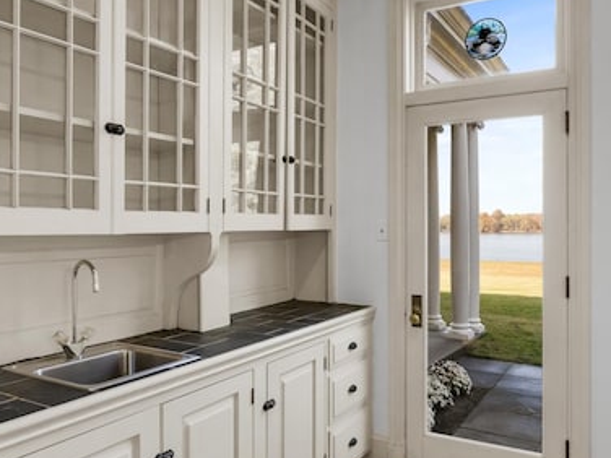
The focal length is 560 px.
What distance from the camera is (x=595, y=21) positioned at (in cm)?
268

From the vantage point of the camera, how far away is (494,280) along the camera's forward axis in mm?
2965

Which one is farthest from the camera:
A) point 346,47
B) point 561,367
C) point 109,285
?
point 346,47

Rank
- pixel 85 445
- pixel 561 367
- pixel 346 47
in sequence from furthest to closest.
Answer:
pixel 346 47 → pixel 561 367 → pixel 85 445

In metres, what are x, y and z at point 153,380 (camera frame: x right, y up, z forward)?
(-0.48, -0.48, 1.74)

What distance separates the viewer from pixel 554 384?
282cm

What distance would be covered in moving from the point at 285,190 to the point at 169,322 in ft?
2.89

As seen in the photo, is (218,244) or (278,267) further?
(278,267)

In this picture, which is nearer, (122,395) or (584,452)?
(122,395)

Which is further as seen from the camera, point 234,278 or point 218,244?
point 234,278

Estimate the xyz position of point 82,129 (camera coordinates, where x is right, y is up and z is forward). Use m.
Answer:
(-0.74, 0.33, 1.82)

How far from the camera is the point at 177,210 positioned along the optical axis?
2212mm

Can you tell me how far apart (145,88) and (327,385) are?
1.65 metres

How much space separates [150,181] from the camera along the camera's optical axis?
6.87ft

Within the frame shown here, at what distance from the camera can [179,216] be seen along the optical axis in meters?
2.20

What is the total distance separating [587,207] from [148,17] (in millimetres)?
2144

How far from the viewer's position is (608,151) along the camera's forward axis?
2661 mm

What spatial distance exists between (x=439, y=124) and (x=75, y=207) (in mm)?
2036

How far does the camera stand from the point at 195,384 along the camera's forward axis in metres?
1.94

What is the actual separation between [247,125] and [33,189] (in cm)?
110

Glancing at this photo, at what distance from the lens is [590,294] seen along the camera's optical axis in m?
2.72

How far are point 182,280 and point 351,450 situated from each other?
53.4 inches

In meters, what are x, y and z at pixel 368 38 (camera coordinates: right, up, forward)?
(0.36, 1.12, 3.29)
